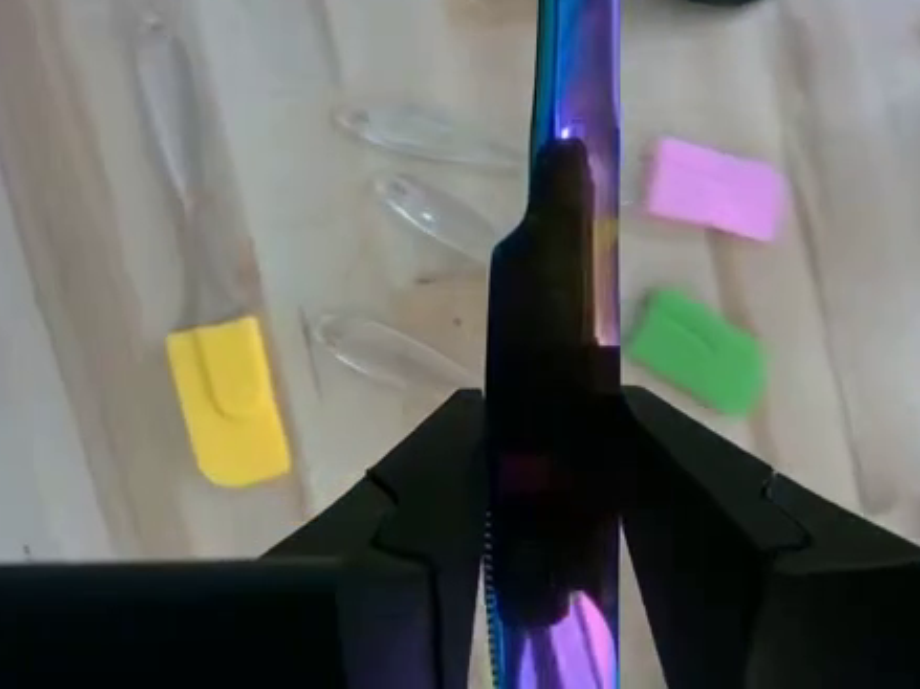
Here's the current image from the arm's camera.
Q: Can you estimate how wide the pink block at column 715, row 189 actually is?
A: About 3.0 centimeters across.
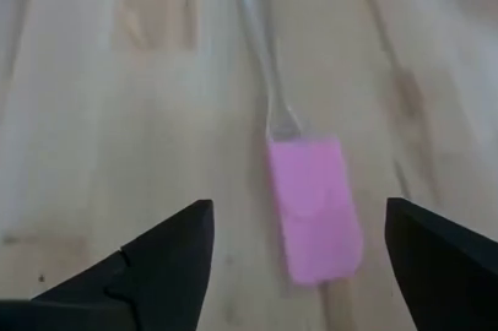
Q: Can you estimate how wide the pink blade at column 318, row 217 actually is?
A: About 3.1 centimeters across.
